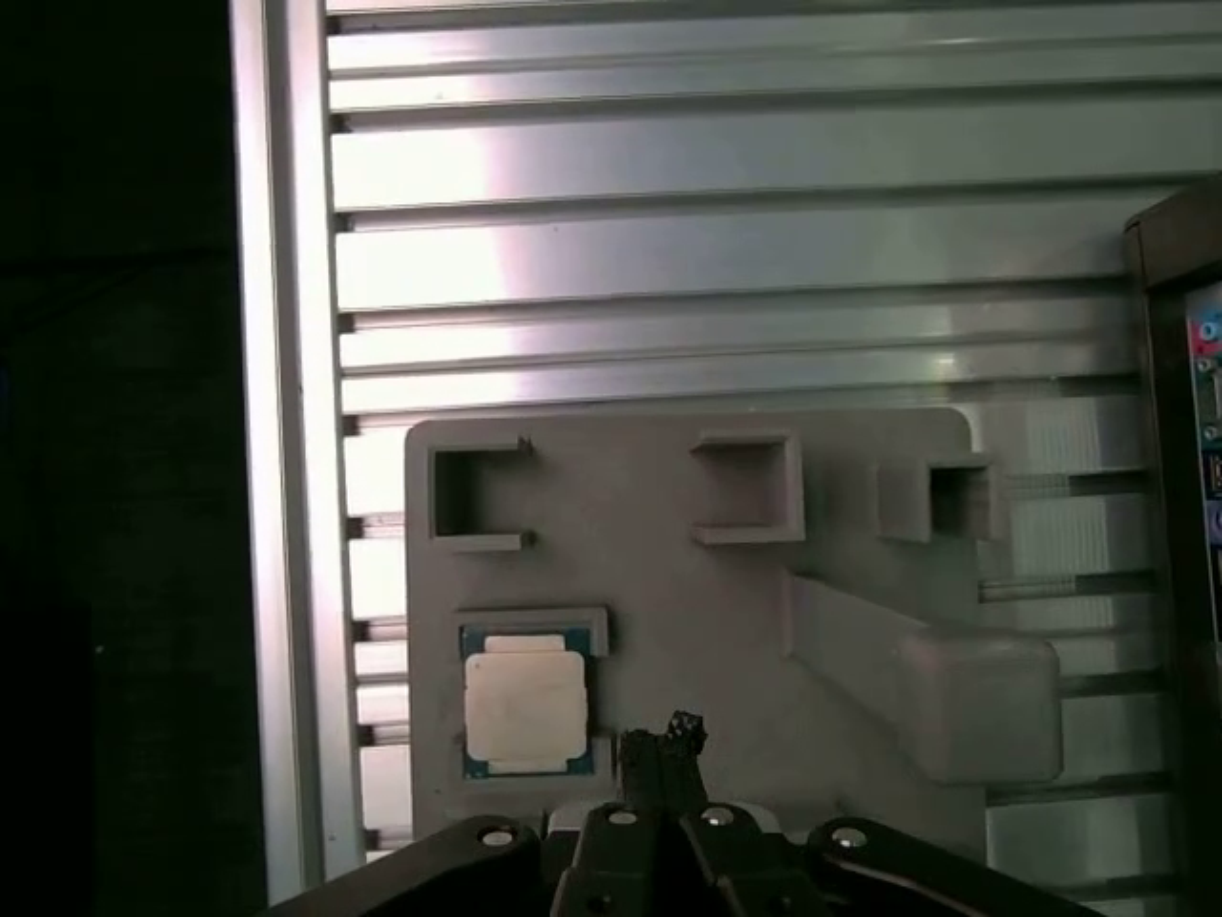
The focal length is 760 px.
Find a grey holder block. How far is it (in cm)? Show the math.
Position in the image: (909, 511)
Edges: (875, 502), (999, 495)
Size in the image = √((999 - 875)² + (502 - 495)²) = 124 px
Actual size ≈ 4.2 cm
Distance from the camera = focal length · actual size / size in the image = 760 · 4.2 / 124 = 25.7 cm
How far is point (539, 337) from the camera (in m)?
0.297
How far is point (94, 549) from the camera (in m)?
1.117
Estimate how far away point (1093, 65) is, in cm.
30.2
